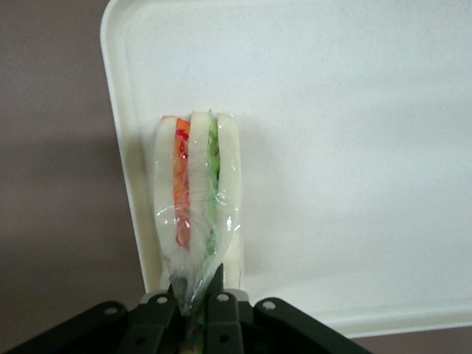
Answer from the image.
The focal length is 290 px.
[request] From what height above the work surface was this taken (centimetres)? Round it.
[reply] about 20 cm
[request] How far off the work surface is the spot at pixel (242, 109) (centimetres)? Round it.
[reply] about 0 cm
